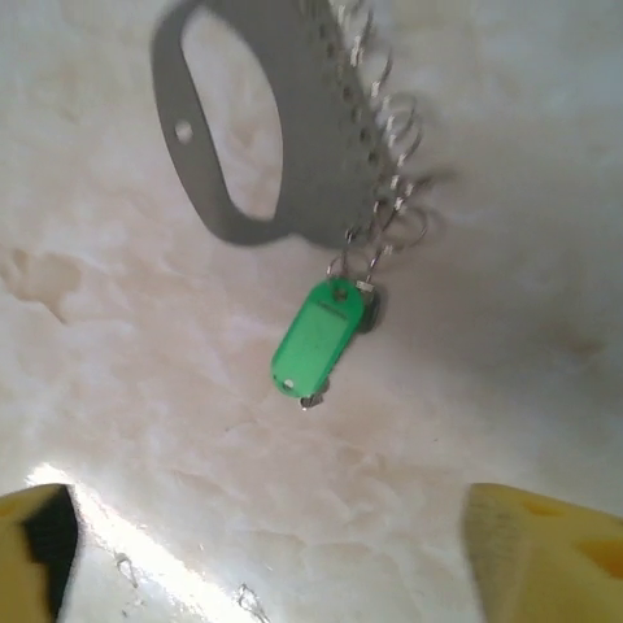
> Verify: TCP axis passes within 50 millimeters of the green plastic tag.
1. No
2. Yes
2
